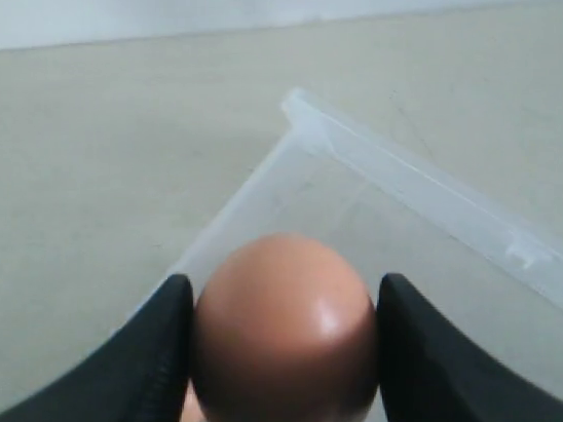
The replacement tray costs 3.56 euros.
Operator: The spot near [286, 339] and the spot at [241, 9]: which is further from the camera?
Robot: The spot at [241, 9]
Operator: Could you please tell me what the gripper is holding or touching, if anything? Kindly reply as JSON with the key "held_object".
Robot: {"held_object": "a smooth, rounded, orange-brown object"}
Operator: Looking at this photo, would you say the spot at [358, 407] is nearer to the camera than the spot at [455, 265]?
Robot: Yep
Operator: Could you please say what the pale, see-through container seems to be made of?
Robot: The container seems to be made of translucent plastic.
Operator: What is the distance between the camera and the spot at [184, 107], in metres?
Robot: 0.459 meters
Operator: Less than 0.2 meters from the camera: is that where the spot at [538, 211] is?
Robot: Nope
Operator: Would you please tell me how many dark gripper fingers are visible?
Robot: Two dark fingers
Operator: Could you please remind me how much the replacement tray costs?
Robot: The replacement tray costs 3.56 euros.
